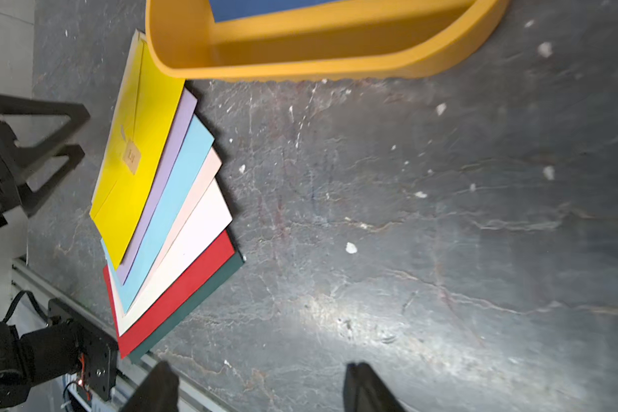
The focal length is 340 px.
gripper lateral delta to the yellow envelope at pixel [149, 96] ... 134 mm to the left
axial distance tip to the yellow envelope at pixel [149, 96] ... 312 mm
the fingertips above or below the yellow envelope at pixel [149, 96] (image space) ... below
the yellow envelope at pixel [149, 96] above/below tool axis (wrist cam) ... 4 mm up
